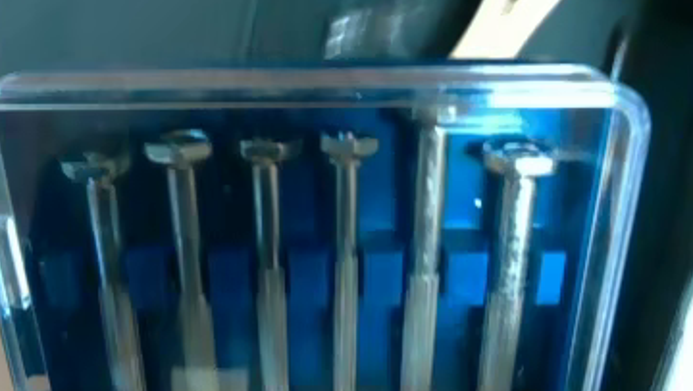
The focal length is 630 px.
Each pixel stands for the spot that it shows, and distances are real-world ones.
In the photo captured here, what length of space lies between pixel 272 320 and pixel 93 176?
26 millimetres

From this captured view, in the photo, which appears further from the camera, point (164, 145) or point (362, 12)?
point (362, 12)

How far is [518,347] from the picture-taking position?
75mm

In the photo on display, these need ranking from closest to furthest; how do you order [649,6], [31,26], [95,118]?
1. [95,118]
2. [649,6]
3. [31,26]

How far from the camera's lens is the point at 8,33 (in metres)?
0.387

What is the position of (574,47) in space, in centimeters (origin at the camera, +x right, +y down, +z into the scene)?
(10.5, -6.8, 29.5)

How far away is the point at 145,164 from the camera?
2.62 inches

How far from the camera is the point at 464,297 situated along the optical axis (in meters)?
0.073

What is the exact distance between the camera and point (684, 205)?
240 mm

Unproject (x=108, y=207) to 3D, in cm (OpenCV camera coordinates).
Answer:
(-2.6, 0.1, 6.8)

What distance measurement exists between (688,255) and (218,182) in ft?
0.680

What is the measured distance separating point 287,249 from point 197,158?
1.4cm

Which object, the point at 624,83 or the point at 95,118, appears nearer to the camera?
the point at 95,118

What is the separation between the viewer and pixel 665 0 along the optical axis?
11.15 inches

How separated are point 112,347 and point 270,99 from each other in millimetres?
36

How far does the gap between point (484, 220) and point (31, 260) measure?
0.051 m

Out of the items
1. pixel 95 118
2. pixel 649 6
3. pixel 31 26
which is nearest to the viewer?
pixel 95 118

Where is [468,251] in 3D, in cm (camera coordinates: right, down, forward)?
(1.4, 0.6, 7.1)

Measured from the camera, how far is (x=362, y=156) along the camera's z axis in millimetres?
67

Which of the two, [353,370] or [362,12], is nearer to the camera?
[353,370]

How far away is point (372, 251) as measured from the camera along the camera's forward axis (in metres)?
0.071

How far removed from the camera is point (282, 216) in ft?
0.226
